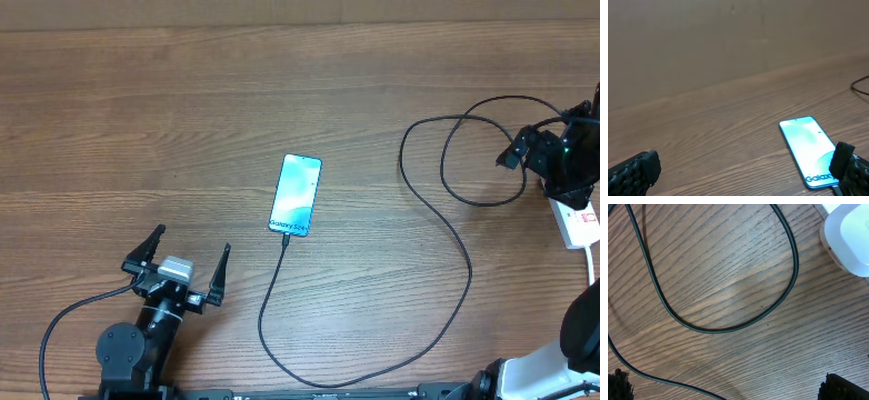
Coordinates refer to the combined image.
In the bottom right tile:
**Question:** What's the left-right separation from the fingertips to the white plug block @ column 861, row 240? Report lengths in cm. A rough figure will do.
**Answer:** For the white plug block @ column 861, row 240: 8 cm to the right.

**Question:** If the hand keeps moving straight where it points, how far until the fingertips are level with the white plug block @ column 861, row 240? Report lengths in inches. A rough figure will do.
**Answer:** 2 in in the pointing direction.

